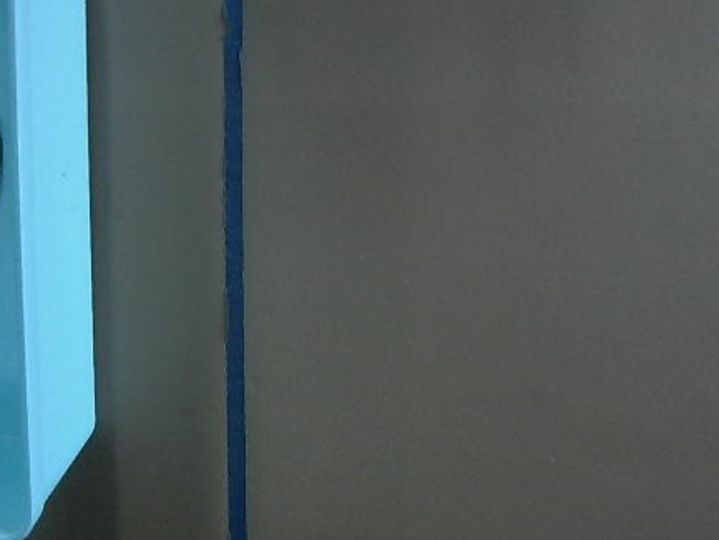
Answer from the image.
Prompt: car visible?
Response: No.

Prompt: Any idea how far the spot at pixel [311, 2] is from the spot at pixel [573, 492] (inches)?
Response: 11 inches.

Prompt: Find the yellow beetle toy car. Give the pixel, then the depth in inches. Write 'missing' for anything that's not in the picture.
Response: missing

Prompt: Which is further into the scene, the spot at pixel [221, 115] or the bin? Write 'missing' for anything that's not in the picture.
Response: The spot at pixel [221, 115].

